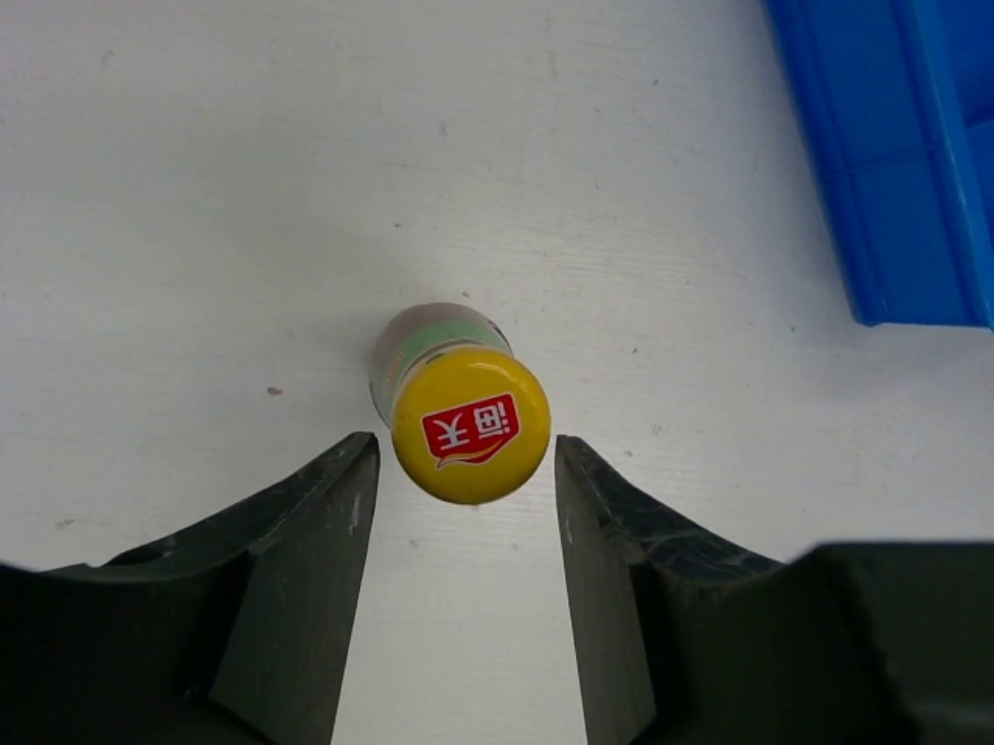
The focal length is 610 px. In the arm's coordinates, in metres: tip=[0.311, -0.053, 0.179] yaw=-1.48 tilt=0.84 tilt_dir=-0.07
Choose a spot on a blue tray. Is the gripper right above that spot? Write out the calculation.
Blue tray: at (892, 76)
Where the gripper would land: (463, 446)
Error right in the image ≈ 0.197 m
Error up in the image ≈ 0.140 m
Image right, in the arm's axes = (cos(yaw), sin(yaw)) = (cos(-1.48), sin(-1.48)) = (0.091, -0.996)
Image up, in the arm's axes = (-sin(yaw), cos(yaw)) = (0.996, 0.091)
Move = error right × image right + error up × image up = 0.197 × (0.091, -0.996) + 0.140 × (0.996, 0.091) = (0.157, -0.183) m
New position = tip + move = (0.311, -0.053) + (0.157, -0.183) = (0.468, -0.236) m
Length of the move = √(0.157² + (-0.183)²) = 0.241 m
Lined up (within 0.02 m)? 0.241 ≥ 0.02, so no
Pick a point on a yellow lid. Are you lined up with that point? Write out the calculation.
Yellow lid: at (471, 430)
Where the gripper would land: (463, 446)
Error right in the image ≈ -0.002 m
Error up in the image ≈ 0.008 m
Image right, in the arm's axes = (cos(yaw), sin(yaw)) = (cos(-1.48), sin(-1.48)) = (0.091, -0.996)
Image up, in the arm's axes = (-sin(yaw), cos(yaw)) = (0.996, 0.091)
Move = error right × image right + error up × image up = -0.002 × (0.091, -0.996) + 0.008 × (0.996, 0.091) = (0.008, 0.003) m
New position = tip + move = (0.311, -0.053) + (0.008, 0.003) = (0.319, -0.050) m
Length of the move = √(0.008² + 0.003²) = 0.009 m
Lined up (within 0.02 m)? 0.009 < 0.02, so yes
